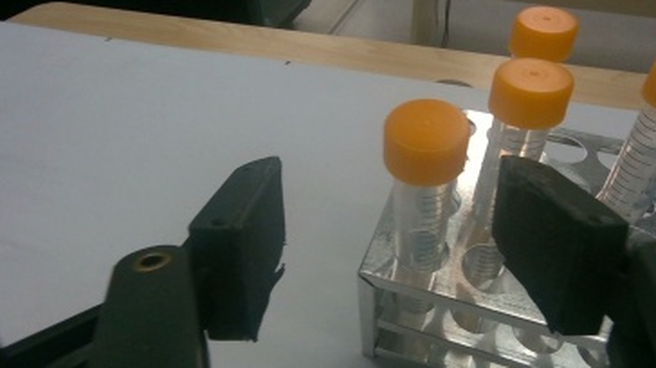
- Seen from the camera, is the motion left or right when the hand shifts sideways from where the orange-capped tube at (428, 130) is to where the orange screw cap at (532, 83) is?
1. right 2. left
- 1
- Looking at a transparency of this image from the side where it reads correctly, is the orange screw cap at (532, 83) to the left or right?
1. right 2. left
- 1
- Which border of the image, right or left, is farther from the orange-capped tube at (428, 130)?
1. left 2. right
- 1
